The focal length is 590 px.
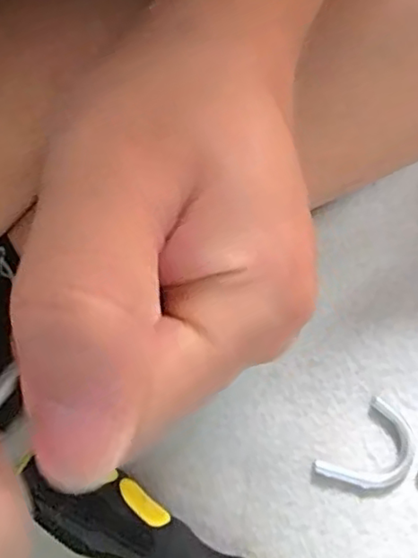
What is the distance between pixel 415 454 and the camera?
27.3 centimetres

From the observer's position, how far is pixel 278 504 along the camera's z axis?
27.6cm

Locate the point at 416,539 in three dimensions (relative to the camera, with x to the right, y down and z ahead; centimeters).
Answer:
(9.1, 11.2, 26.6)

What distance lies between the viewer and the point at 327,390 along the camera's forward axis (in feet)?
0.926

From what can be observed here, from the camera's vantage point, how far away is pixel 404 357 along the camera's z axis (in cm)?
28.0

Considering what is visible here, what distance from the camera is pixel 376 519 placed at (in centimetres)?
26.9

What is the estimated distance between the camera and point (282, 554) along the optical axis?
27.2cm

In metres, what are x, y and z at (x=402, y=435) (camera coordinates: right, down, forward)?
(0.089, 0.071, 0.276)

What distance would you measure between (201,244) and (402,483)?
20.9cm

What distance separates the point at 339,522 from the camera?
270 millimetres

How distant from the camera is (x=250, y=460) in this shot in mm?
283

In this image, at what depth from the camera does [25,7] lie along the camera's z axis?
0.255m

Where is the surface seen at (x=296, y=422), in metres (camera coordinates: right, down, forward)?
(0.041, 0.065, 0.281)
